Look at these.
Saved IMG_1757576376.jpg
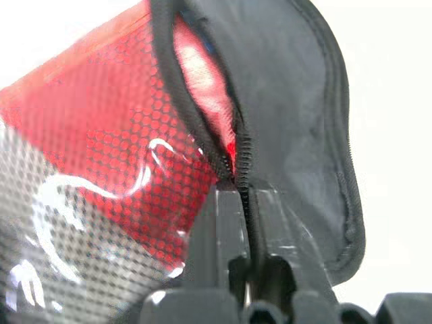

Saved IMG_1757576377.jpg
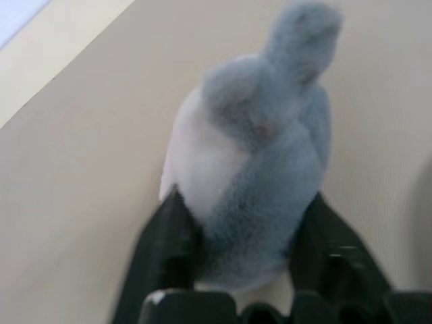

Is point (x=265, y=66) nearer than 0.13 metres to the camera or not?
yes
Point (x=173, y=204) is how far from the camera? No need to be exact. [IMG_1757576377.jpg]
0.07 metres
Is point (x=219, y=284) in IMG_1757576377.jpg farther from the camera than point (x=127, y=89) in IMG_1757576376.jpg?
no
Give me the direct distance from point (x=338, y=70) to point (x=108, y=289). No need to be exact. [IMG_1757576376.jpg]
0.21 metres
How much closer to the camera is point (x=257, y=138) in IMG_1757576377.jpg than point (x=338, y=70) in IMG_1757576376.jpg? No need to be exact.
0.13 metres
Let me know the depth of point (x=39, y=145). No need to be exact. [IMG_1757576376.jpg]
0.14 metres
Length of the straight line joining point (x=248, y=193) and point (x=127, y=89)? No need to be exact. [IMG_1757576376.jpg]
0.08 metres
